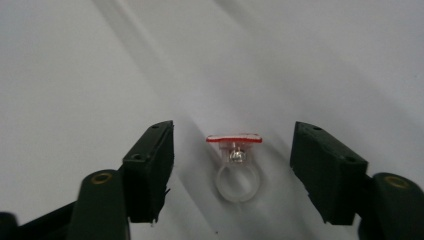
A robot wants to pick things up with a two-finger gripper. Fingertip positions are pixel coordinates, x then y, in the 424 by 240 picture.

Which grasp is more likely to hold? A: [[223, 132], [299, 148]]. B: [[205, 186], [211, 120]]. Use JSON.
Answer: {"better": "B", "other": "finger_hits_object"}

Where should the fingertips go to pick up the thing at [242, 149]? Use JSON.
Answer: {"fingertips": [[229, 188], [234, 121]]}

